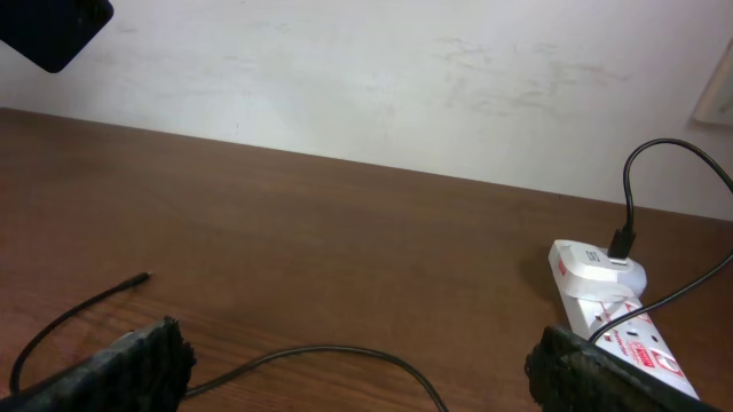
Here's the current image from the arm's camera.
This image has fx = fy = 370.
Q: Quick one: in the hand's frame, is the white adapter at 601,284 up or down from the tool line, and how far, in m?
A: Down: 0.127 m.
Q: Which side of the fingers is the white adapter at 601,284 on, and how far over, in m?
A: Right: 0.208 m.
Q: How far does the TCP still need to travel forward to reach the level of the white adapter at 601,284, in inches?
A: 7.7 in.
